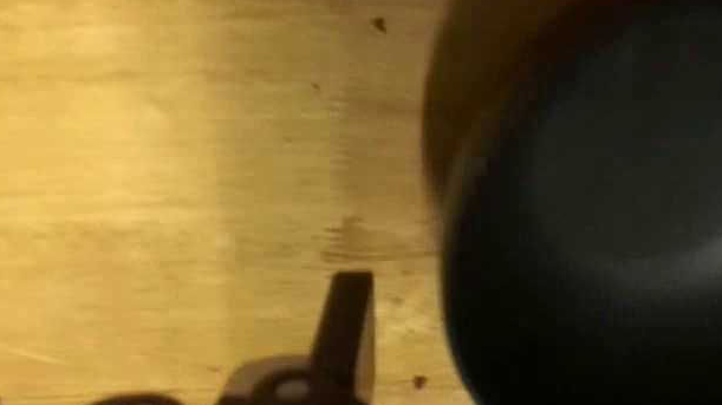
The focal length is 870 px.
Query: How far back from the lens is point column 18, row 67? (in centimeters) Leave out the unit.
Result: 26.7
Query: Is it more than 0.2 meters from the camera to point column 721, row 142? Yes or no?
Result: Yes.
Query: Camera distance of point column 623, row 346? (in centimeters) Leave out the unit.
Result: 30.2
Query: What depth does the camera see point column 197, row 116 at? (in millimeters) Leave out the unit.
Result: 277
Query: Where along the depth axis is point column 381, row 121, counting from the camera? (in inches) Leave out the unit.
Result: 11.0
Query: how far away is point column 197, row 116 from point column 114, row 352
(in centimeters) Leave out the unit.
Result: 10.1
